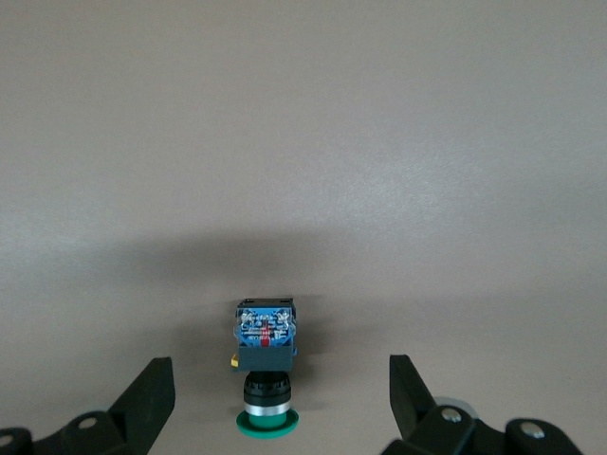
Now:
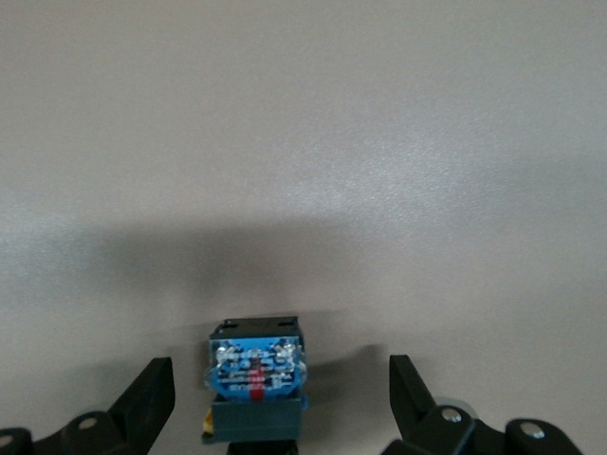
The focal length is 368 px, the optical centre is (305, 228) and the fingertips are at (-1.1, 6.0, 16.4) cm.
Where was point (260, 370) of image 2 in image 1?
[267, 327]
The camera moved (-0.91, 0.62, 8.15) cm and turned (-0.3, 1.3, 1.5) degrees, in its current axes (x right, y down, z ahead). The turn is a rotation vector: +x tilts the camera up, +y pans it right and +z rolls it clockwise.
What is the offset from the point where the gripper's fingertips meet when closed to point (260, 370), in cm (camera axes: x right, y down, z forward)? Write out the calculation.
Match in image 1: (267, 327)
Lens distortion: small
Without the rotation = (267, 327) rotated by (0.3, -1.3, -1.5) degrees = (261, 326)
Shift in y = 326 - 370 = -44 px
Pixels from centre = 326 - 228 = 98 px
Depth = (focal length * move down - pixels from centre * move ahead) / shift = (368 * 0.62 - 98 * 8.15) / (-44) = (228.16 - 798.7) / (-44) = -570.54 / (-44) = 13.0 cm
Right of the camera = (x - centre x) * depth / focal length = (260 - 305) * 13.0 / 368 = -1.6 cm
Down from the camera = (y - centre y) * depth / focal length = (370 - 228) * 13.0 / 368 = 5.0 cm
Offset = (right, down, depth) - fingertips = (-1.6, 5.0, 13.0) - (-1.1, 6.0, 16.4) = (-0.5, -1.0, -3.4) cm
Between the fingers? maybe
